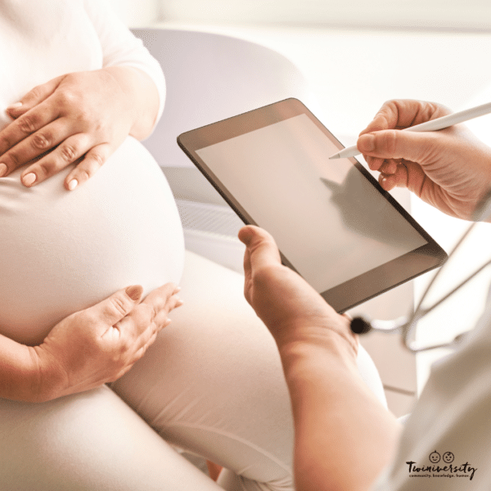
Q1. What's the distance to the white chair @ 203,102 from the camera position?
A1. 83.6 cm

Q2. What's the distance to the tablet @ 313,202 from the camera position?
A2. 59.4 cm

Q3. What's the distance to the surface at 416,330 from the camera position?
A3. 46.2 cm

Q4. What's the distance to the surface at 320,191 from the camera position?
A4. 60.1 cm

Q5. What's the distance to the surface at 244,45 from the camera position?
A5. 83.2 cm

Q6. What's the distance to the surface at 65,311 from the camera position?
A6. 56.6 cm

